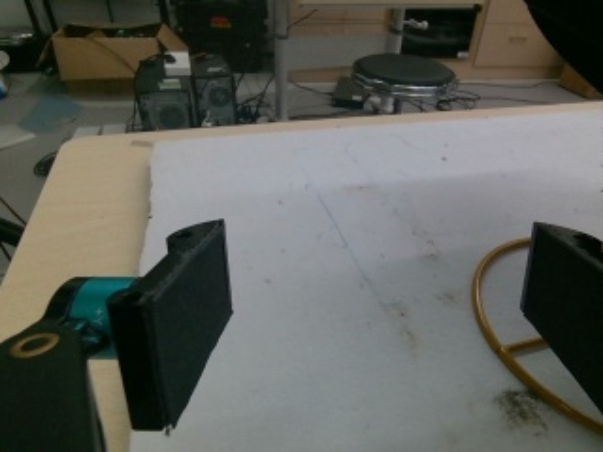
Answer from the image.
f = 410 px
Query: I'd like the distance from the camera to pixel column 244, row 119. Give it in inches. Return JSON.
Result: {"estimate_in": 80.6}
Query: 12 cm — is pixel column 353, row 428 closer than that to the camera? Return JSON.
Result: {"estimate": false}
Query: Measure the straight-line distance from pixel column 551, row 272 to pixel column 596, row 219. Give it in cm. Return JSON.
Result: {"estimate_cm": 30.4}
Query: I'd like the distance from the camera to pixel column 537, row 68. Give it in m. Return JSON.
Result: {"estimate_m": 2.812}
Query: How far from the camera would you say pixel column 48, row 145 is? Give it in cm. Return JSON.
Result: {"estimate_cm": 189.1}
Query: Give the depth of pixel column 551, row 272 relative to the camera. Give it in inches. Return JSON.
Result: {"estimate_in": 3.5}
